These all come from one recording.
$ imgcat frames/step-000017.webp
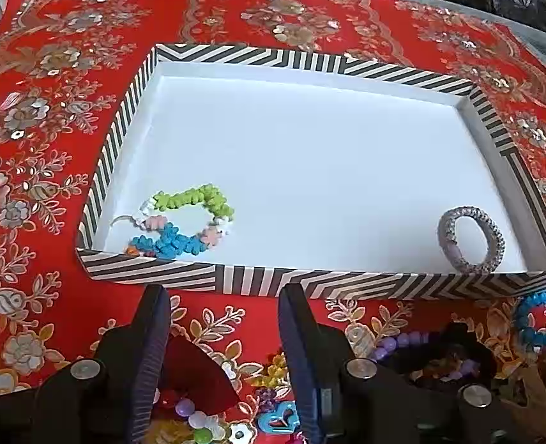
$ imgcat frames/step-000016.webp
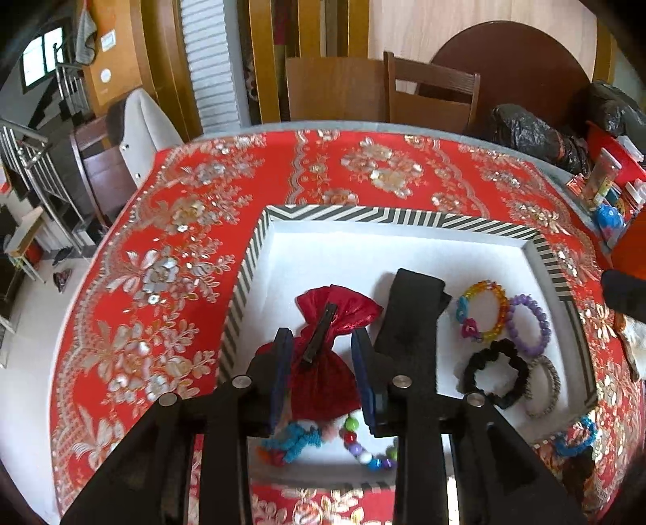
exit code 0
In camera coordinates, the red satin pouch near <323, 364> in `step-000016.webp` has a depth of 155 millimetres.
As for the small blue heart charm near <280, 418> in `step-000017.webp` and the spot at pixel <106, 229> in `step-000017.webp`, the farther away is the spot at pixel <106, 229> in `step-000017.webp`.
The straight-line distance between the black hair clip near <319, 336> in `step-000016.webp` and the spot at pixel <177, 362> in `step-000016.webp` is 128 millimetres.
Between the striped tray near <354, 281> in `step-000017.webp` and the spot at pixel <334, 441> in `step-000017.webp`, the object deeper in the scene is the striped tray near <354, 281> in `step-000017.webp`.
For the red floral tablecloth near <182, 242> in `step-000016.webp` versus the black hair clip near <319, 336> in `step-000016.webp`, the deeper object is the red floral tablecloth.
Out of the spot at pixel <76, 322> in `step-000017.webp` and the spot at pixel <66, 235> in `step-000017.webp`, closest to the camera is the spot at pixel <76, 322> in `step-000017.webp`.
